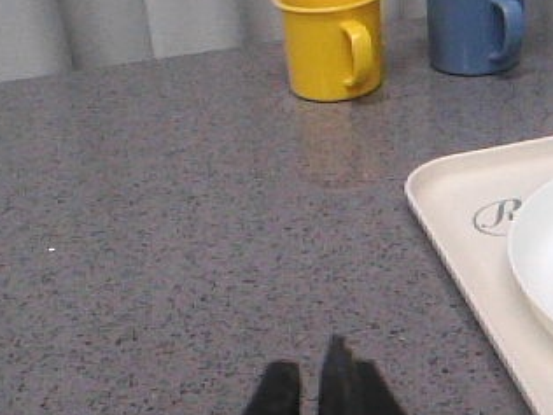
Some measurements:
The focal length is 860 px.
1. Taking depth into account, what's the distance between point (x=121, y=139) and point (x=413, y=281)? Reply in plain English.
In the real scene, point (x=121, y=139) and point (x=413, y=281) are separated by 0.266 metres, point to point.
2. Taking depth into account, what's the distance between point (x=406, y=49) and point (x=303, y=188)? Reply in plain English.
In the real scene, point (x=406, y=49) and point (x=303, y=188) are separated by 0.232 metres, point to point.
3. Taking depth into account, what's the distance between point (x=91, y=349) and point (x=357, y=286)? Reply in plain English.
In the real scene, point (x=91, y=349) and point (x=357, y=286) are separated by 0.124 metres, point to point.
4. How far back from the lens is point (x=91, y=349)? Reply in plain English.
Point (x=91, y=349) sits 0.386 metres from the camera.
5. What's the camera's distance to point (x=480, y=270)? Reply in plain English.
Along the camera's viewing axis, point (x=480, y=270) is 0.398 metres out.
